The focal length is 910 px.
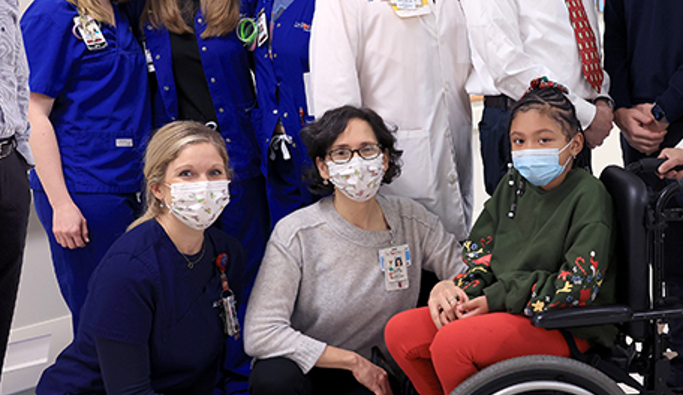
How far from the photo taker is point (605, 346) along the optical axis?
2.09m

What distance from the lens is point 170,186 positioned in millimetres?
2195

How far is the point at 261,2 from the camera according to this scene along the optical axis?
294cm

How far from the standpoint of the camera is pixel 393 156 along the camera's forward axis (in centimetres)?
240

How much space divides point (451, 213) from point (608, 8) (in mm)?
861

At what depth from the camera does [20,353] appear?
337 cm

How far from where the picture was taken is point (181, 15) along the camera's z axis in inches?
111

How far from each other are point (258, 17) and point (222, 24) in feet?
0.49

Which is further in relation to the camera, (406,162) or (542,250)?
(406,162)

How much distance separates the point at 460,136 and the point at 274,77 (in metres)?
0.62

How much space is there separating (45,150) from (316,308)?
0.99m

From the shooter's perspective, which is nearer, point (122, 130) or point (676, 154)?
point (676, 154)

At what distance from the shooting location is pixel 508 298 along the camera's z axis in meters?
2.10

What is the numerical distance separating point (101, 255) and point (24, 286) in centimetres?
63

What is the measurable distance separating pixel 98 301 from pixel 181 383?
0.30 metres

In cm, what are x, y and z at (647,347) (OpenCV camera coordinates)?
(71, 35, 207)

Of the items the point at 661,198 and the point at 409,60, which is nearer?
the point at 661,198

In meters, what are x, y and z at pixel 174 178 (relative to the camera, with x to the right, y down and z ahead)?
(-0.38, -0.05, 2.19)

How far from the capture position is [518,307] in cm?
208

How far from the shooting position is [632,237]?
2.04m

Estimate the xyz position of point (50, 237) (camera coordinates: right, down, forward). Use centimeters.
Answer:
(-90, 12, 298)
